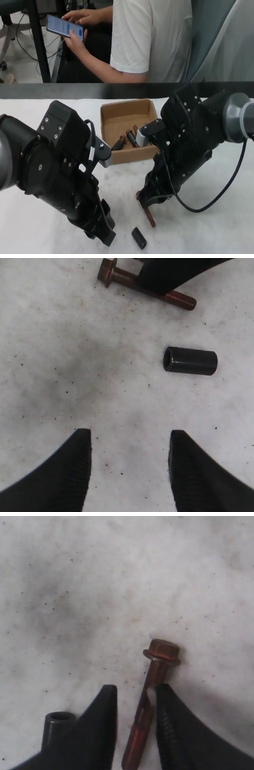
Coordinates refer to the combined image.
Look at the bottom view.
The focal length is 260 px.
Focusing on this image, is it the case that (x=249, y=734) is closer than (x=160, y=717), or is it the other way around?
(x=160, y=717)

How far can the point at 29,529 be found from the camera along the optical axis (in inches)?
6.90

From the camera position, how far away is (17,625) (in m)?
0.179

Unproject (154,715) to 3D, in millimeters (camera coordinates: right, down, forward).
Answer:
(15, 38, 140)

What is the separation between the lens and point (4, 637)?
0.183 m

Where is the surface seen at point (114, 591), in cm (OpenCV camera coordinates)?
(-0.7, -3.1, 15.3)

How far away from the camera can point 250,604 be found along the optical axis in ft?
0.412

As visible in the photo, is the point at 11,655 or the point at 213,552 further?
the point at 11,655

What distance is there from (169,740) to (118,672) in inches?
2.66

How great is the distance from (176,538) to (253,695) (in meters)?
0.090

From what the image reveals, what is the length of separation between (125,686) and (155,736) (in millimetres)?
31

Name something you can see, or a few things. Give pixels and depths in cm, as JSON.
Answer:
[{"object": "copper-coloured bolt", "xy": [150, 701], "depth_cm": 13.5}]

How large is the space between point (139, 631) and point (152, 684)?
0.103 feet

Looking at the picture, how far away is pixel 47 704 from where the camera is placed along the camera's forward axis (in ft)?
0.557

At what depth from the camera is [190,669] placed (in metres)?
0.137

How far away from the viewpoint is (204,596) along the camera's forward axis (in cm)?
13.4

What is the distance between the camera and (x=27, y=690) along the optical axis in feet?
0.575

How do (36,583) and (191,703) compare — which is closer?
(191,703)
